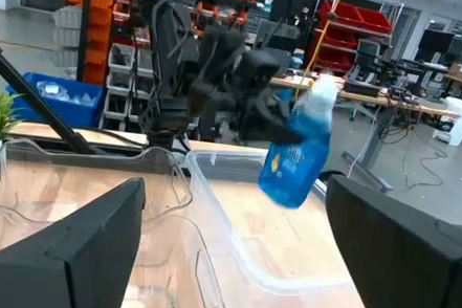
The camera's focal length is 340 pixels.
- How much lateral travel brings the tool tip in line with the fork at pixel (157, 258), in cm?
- I'd need a view that shows the fork, and this one doesn't.
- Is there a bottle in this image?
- yes
